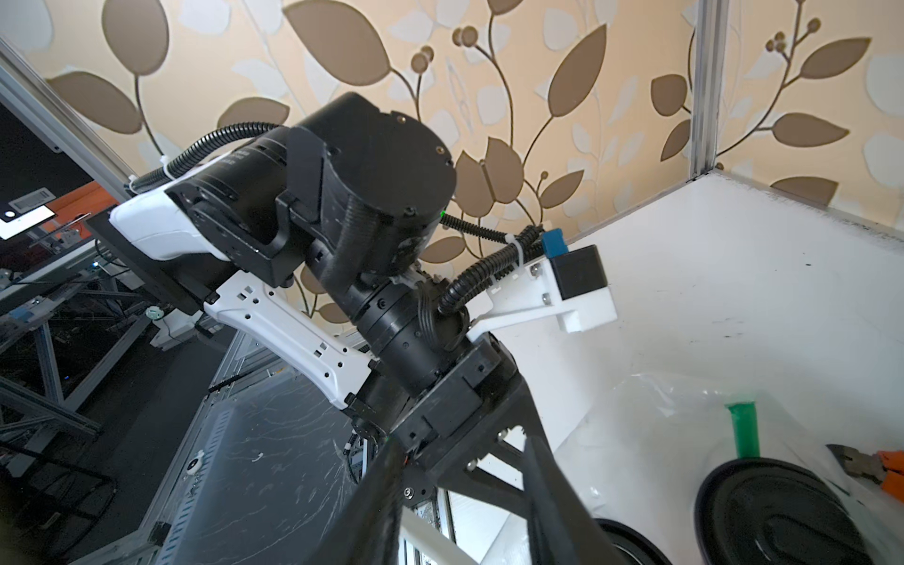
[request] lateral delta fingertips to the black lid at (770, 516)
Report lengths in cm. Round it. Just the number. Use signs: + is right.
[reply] +17
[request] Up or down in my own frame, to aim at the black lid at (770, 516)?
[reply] down
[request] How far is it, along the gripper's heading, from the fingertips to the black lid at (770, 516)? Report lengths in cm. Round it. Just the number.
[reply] 4
